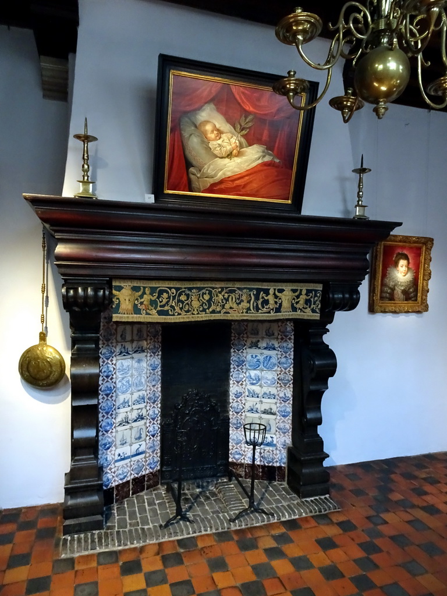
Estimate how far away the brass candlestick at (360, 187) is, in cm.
236.1
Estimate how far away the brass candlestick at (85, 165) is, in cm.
190.5
